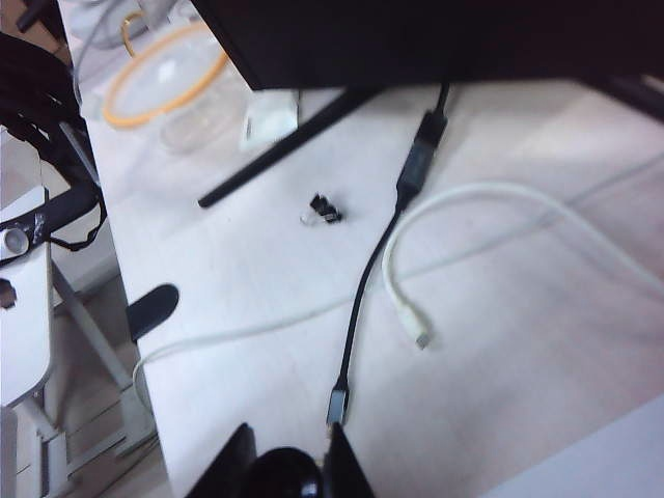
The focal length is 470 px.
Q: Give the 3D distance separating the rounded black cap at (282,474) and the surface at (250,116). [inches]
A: The distance is about 19.0 in.
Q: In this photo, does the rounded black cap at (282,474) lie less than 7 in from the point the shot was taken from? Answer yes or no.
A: yes
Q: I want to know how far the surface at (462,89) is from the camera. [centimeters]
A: The surface at (462,89) sits about 42.5 cm away.
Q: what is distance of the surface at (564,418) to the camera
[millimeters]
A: About 255 mm from the camera.
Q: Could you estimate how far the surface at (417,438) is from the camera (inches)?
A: About 10.9 in.
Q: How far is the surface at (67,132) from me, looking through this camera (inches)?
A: Looks like 40.5 in.
